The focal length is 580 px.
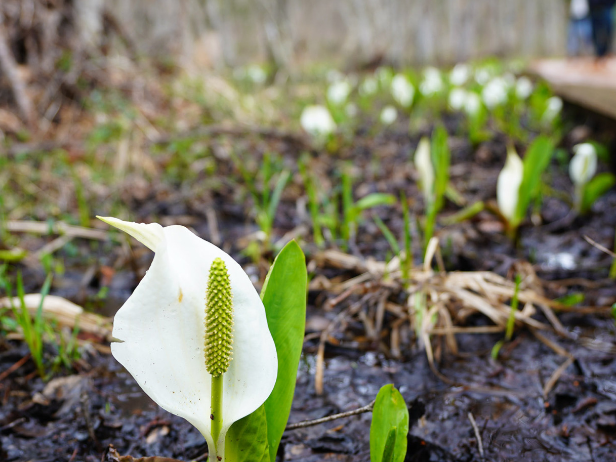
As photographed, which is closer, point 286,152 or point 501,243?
point 501,243

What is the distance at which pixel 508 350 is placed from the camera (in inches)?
65.1

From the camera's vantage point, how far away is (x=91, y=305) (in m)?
1.98

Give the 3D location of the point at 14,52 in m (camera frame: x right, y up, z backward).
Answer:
(-2.29, 1.39, -4.51)

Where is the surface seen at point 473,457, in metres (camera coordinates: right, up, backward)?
(0.34, -0.47, -1.21)

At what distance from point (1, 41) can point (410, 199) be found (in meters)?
3.11

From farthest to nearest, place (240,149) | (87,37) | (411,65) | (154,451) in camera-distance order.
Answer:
(411,65) > (87,37) > (240,149) > (154,451)

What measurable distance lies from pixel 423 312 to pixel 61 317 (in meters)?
1.07

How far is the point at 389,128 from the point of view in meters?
4.96

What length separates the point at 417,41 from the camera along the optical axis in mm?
10430

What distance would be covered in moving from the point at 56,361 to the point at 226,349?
3.08ft

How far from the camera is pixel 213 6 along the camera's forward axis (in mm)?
10902

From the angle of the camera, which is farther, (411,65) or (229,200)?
(411,65)

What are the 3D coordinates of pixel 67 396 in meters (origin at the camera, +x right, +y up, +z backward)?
(-0.59, -0.41, -1.40)

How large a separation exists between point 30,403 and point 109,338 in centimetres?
34

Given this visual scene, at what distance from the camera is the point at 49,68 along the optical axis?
4454mm

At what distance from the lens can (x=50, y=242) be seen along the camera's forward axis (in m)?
2.59

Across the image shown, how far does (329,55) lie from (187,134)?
55.8ft

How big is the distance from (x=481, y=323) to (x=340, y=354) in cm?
48

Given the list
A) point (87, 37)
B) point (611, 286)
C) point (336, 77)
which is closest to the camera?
point (611, 286)

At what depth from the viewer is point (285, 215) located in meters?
2.75

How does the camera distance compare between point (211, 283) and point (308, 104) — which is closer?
point (211, 283)

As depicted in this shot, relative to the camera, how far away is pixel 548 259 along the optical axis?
2.32 meters
